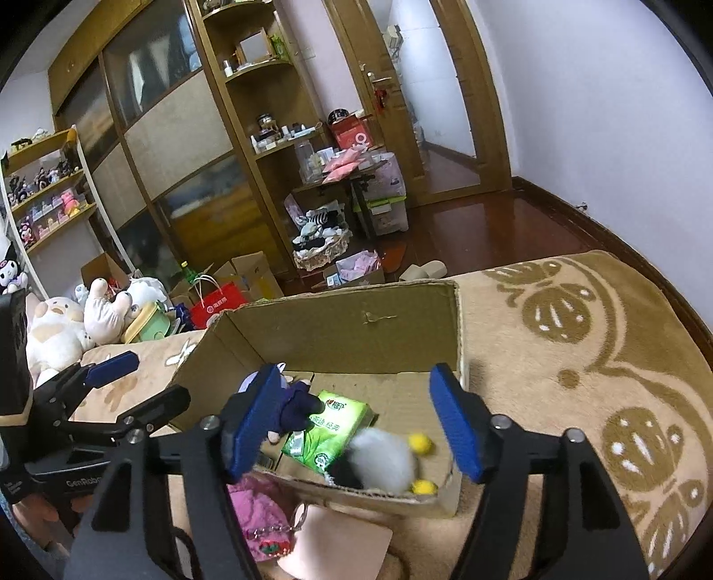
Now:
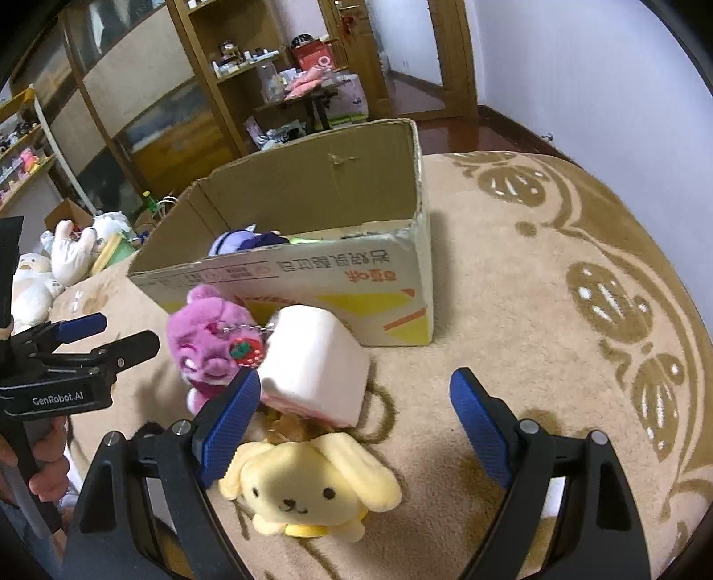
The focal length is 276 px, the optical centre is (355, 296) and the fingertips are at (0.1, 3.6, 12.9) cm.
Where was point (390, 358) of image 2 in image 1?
[412, 524]
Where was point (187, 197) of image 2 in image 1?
[214, 329]
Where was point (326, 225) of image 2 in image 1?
[361, 370]
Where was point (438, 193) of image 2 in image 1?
[478, 332]
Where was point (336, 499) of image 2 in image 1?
out of view
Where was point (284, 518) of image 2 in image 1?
out of view
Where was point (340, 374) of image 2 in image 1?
[364, 543]
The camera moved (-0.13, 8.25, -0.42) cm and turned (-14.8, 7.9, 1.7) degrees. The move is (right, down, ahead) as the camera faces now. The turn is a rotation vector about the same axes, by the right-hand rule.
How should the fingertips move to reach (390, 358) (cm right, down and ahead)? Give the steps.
Same point in image 1: (412, 524)
Lens distortion: too large to triangulate
Estimated depth ~ 19.6 cm
Right of the camera = (x - centre x) * depth / focal length = (390 - 355) * 19.6 / 276 = 2.5 cm
Down from the camera = (y - centre y) * depth / focal length = (358 - 296) * 19.6 / 276 = 4.4 cm
From the fingertips = (right, down, depth) - fingertips = (2.5, 4.4, 19.6) - (0.1, 3.6, 12.9) = (2.4, 0.8, 6.7) cm
Would the fingertips close on that exact spot? no
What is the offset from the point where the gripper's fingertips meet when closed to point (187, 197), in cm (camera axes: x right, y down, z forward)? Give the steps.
Same point in image 1: (214, 329)
Lens distortion: too large to triangulate
Estimated depth ~ 24.9 cm
Right of the camera ~ -18.5 cm
Down from the camera ~ -10.9 cm
From the fingertips = (right, down, depth) - fingertips = (-18.5, -10.9, 24.9) - (0.1, 3.6, 12.9) = (-18.6, -14.5, 12.0) cm
Would the fingertips close on that exact spot? no
